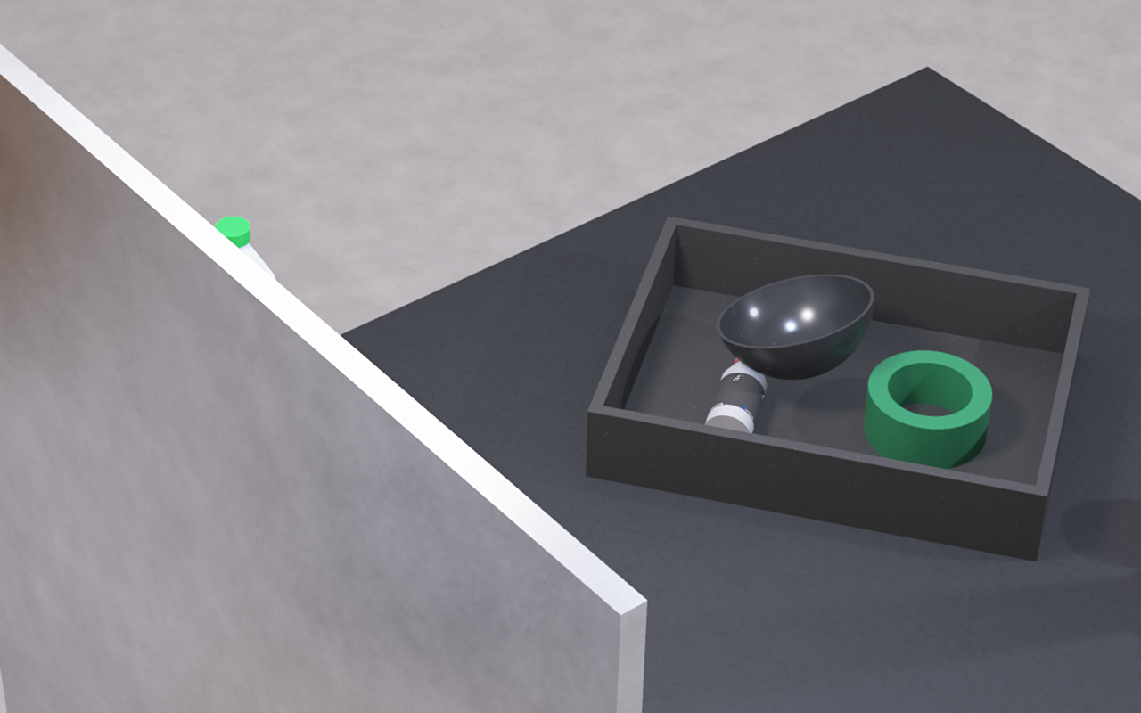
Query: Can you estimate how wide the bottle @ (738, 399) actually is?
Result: Roughly 0.04 m.
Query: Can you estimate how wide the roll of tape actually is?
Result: Roughly 0.11 m.
